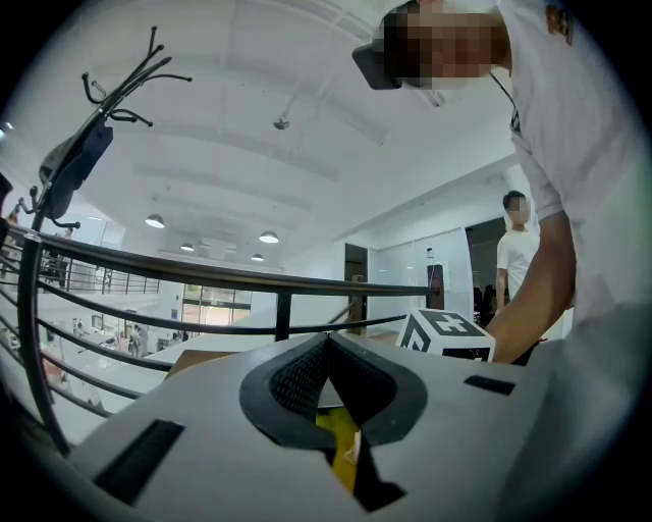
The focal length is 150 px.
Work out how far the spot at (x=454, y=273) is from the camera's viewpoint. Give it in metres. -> 3.395 metres.
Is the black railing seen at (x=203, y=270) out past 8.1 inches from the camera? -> Yes.
